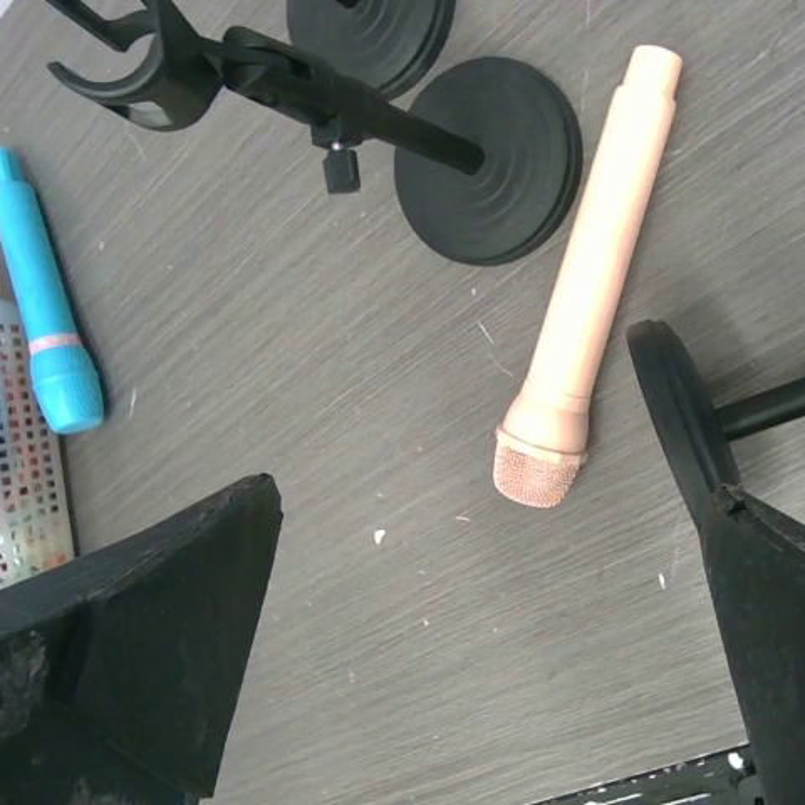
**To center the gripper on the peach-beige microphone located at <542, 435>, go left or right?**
Right

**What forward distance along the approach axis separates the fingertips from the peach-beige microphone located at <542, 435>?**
143 mm

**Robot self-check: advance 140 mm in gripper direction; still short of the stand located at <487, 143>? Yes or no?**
Yes

